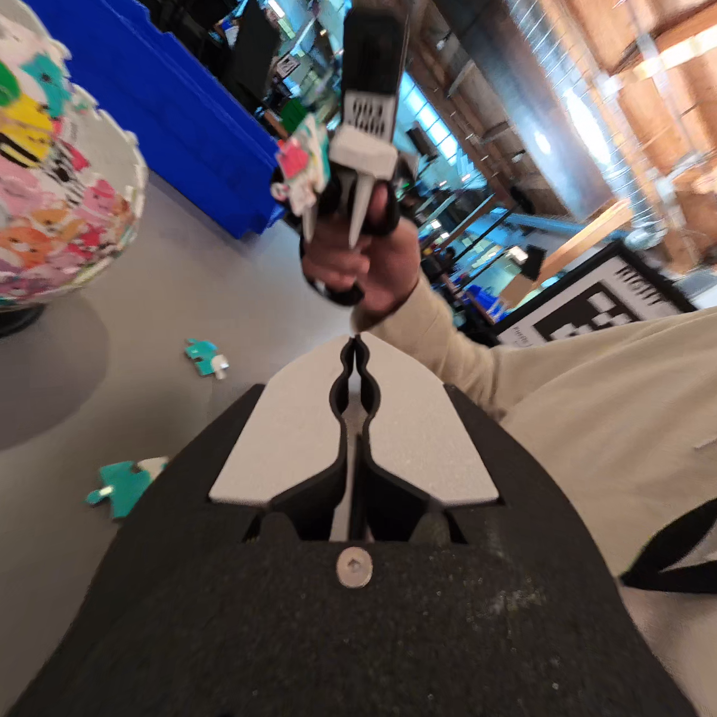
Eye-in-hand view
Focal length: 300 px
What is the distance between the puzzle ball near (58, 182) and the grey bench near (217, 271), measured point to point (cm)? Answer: 23.0
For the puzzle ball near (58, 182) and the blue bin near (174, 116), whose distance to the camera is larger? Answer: blue bin
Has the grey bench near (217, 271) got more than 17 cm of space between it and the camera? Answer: Yes.
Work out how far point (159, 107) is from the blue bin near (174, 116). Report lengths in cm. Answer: 1.6
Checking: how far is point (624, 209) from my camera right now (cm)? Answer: 347.1
